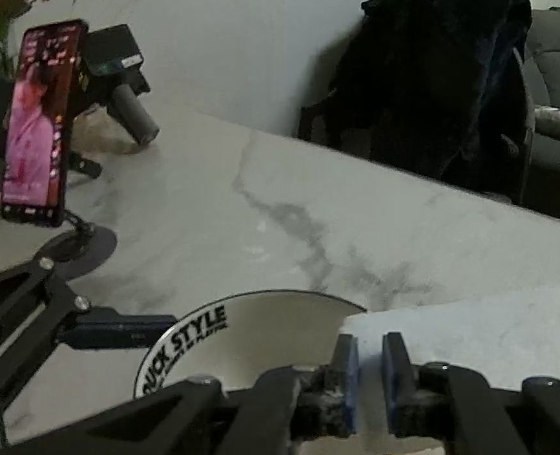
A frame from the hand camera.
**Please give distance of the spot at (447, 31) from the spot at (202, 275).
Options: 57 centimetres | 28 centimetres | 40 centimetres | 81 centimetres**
81 centimetres

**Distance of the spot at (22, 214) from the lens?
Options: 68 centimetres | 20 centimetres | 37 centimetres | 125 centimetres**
37 centimetres

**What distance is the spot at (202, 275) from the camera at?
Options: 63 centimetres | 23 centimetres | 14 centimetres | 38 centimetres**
38 centimetres

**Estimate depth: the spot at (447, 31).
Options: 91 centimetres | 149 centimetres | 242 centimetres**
91 centimetres

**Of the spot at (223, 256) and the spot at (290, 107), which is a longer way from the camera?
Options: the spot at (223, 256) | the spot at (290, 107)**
the spot at (290, 107)

